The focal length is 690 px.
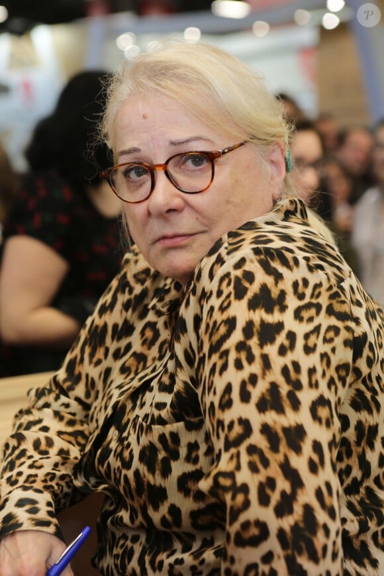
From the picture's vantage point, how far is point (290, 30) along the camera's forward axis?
7730 millimetres

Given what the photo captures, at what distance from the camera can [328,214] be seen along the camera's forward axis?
14.1 feet

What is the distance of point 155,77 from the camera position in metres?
1.25

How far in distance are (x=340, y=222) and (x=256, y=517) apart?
13.7ft

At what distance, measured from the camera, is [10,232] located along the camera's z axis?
2.49 m

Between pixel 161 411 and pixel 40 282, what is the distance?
1.43 meters

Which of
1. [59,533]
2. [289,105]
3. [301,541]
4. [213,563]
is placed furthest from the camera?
[289,105]

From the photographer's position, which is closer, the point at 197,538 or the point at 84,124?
the point at 197,538

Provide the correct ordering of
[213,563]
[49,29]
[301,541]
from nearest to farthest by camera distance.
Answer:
[301,541]
[213,563]
[49,29]

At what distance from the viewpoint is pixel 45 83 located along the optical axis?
7.21 metres

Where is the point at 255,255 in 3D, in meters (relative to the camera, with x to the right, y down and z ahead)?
(0.09, -0.04, 0.96)

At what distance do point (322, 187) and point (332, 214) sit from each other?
0.62ft

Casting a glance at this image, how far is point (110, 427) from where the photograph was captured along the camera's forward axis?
1373mm

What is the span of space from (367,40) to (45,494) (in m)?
7.18

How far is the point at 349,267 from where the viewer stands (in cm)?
108

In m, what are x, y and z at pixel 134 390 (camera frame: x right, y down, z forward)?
(-0.11, 0.20, 1.32)

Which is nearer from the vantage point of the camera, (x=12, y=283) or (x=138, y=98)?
(x=138, y=98)

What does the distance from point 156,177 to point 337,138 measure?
5979mm

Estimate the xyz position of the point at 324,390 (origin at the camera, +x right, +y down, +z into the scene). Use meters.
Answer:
(0.17, 0.13, 0.90)

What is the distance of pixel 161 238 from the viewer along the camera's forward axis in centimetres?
128

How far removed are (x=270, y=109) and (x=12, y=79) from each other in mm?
6442

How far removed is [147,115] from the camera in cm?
123

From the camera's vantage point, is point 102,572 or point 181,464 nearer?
point 181,464
